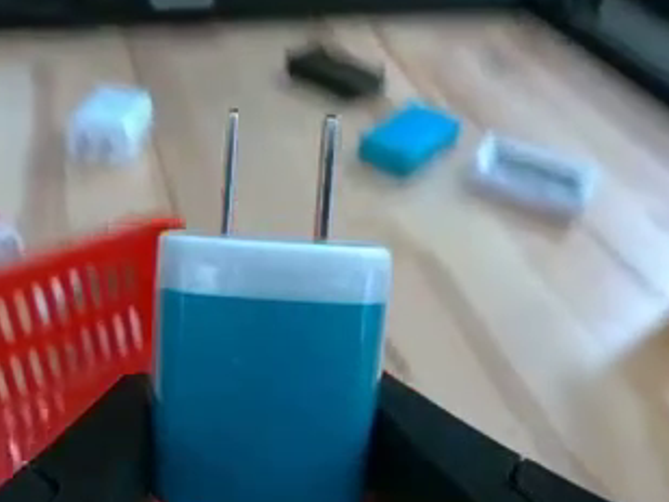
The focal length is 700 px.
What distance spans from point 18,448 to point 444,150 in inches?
11.98

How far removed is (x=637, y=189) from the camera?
1.456ft

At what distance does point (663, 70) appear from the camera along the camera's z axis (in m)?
0.55

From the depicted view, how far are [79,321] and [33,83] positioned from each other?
272 millimetres

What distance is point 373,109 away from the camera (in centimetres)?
48.5

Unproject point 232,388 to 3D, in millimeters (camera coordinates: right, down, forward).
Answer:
(-13, 17, 87)

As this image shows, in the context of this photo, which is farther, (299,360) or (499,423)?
(499,423)

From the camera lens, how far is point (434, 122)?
445 millimetres

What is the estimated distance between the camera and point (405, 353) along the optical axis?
0.31 m

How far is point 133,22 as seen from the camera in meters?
0.54

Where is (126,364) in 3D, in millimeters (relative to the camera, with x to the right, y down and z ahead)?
(-83, 45, 272)

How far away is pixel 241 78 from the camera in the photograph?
0.50 m

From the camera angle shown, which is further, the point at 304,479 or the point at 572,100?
the point at 572,100

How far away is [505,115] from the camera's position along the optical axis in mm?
499

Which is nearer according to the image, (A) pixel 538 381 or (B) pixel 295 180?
(A) pixel 538 381

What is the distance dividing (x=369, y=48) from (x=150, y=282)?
0.36 meters

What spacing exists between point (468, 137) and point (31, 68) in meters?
0.30

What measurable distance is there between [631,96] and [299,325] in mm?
518

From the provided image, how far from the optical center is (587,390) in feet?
1.01

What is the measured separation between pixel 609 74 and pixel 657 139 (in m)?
0.10

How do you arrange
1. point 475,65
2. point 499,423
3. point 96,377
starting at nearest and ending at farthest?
point 96,377 < point 499,423 < point 475,65

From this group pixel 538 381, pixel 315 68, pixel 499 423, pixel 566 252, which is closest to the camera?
pixel 499 423

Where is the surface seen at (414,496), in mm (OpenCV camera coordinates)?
(9, 27, 80)
